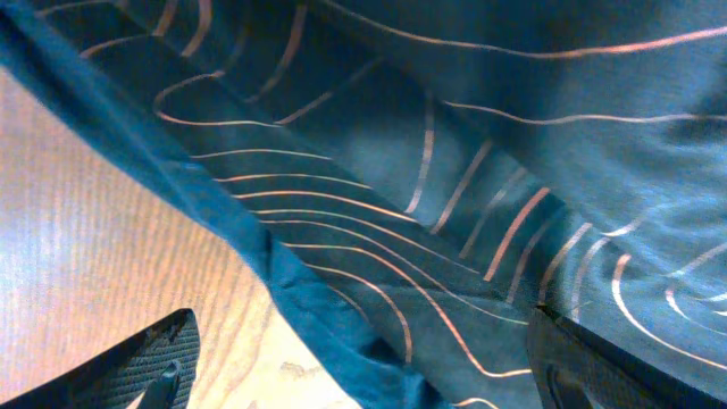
* **Camera frame vertical offset sign from the gripper axis for the teal-blue garment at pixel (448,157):** up
* **the teal-blue garment left-right offset from the gripper axis:** right by 2.3 centimetres
* **tool tip to the teal-blue garment along axis:** 2.2 centimetres
